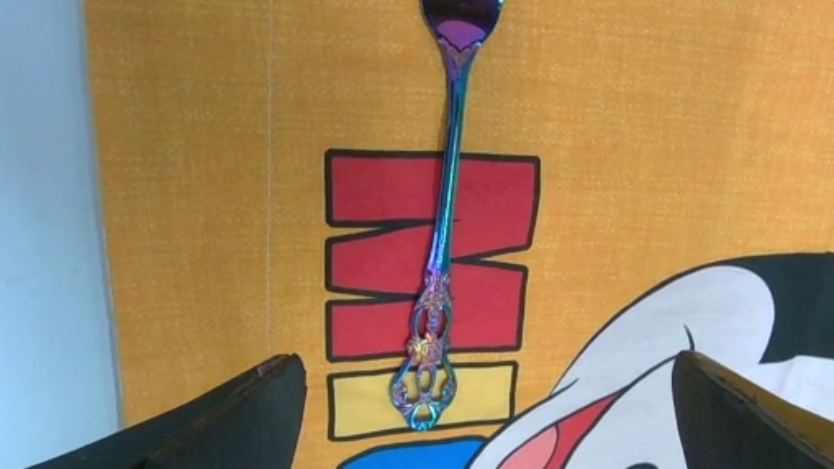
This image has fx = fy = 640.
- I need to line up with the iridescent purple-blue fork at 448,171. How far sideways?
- Left: 1.3 cm
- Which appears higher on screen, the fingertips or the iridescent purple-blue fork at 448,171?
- The iridescent purple-blue fork at 448,171
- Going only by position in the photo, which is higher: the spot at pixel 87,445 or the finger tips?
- The finger tips
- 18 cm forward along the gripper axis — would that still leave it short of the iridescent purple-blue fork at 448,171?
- No
